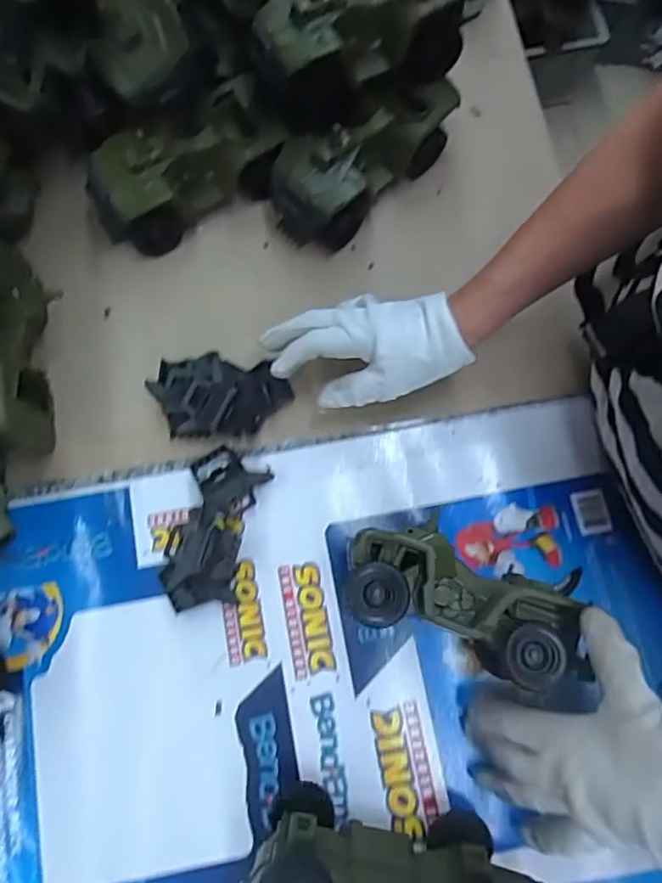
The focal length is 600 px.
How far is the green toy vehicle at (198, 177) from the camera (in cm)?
53.4
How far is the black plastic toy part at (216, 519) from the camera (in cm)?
48.6
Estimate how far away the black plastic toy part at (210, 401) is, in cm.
50.5
